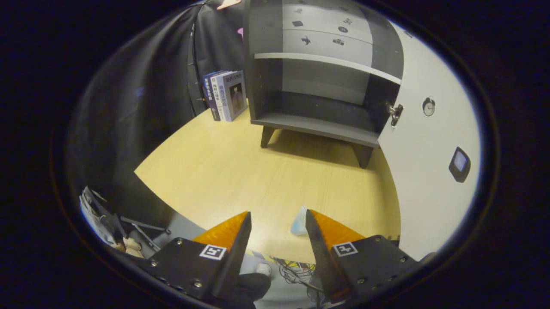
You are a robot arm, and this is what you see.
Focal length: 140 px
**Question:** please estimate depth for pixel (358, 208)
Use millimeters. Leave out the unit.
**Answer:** 285

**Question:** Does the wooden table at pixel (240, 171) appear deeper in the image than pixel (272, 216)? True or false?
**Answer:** true

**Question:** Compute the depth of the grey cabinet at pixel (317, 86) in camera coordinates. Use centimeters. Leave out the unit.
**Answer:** 48.8

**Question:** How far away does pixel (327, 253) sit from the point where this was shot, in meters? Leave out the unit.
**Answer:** 0.069

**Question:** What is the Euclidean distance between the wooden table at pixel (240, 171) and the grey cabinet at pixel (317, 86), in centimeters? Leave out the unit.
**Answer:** 48.4

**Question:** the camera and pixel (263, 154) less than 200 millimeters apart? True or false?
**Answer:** false

